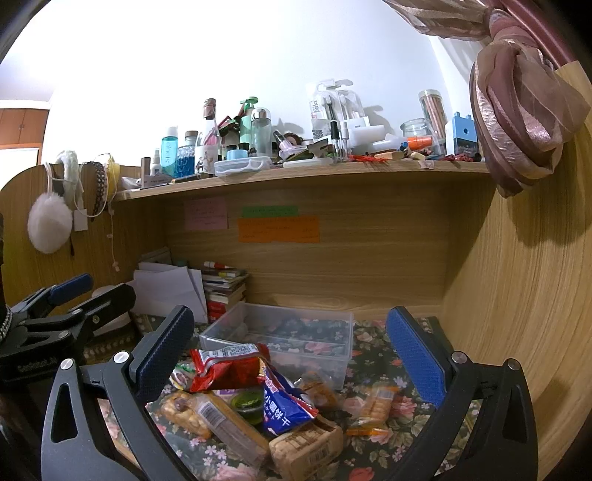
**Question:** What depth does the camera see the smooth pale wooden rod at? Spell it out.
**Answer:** not found

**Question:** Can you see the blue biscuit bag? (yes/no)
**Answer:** yes

